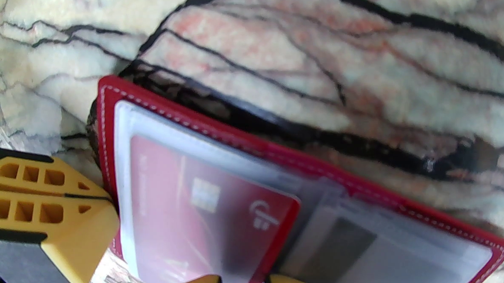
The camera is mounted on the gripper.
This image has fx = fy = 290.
Approach-axis distance from fingertips to the red credit card @ column 199, row 208, please.
0.2 inches forward.
For this image, determine the depth of the card holder @ column 297, row 166.
2.8 inches, roughly.
how far to strafe and how far to raise or lower to aim at the card holder @ column 297, row 166
It needs 0.4 inches right and 1.7 inches up.
The red credit card @ column 199, row 208: lateral and vertical shift needed to align the TCP?
Jog 0.6 inches left and 0.9 inches up.
